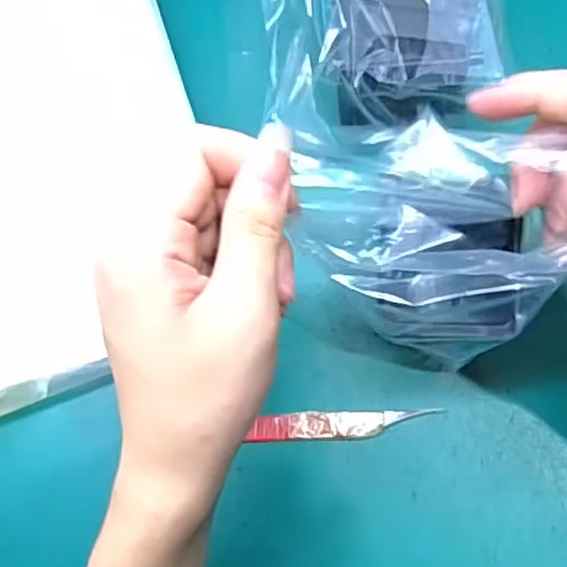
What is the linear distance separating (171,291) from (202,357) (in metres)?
0.023

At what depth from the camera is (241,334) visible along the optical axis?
0.671 feet

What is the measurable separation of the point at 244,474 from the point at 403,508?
0.285 feet

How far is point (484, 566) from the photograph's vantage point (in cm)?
31.2

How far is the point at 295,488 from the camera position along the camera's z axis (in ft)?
1.081

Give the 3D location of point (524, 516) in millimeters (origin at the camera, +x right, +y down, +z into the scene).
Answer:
(128, 125, 316)

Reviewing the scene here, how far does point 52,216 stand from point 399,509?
30.5 centimetres

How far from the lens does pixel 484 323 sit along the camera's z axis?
26.5 centimetres

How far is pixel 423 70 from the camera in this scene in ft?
1.038

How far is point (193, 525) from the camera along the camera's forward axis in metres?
0.224

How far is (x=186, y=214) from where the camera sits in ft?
0.711

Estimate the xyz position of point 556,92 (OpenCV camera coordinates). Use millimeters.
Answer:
(91, -59, 223)

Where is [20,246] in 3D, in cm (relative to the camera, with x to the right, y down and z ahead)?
(-17.3, -1.8, 44.5)

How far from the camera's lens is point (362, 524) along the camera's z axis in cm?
32.1

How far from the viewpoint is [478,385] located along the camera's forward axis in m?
0.332
